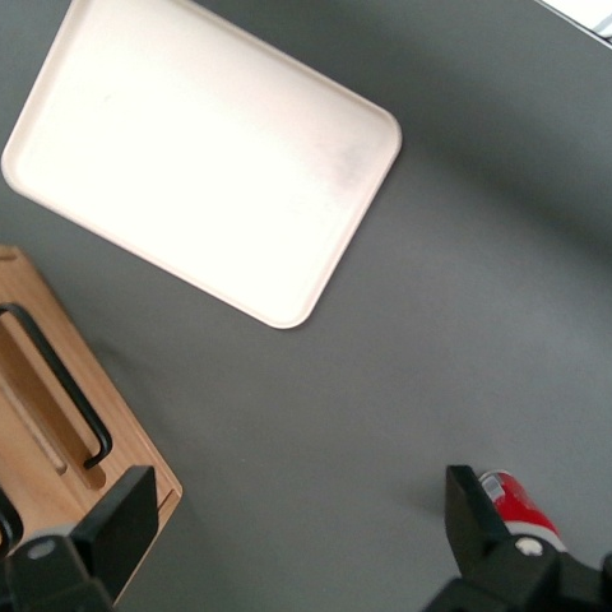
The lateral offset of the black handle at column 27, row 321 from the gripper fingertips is 25.7 cm left.
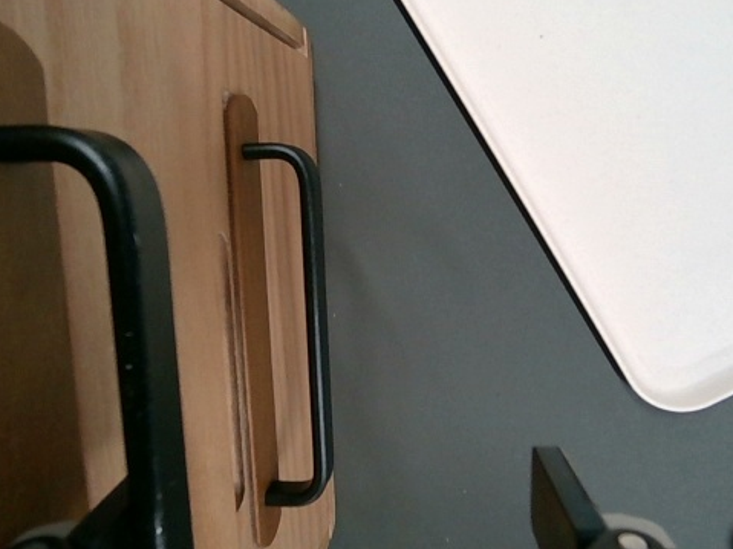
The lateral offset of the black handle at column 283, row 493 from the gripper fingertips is 4.0 cm left.
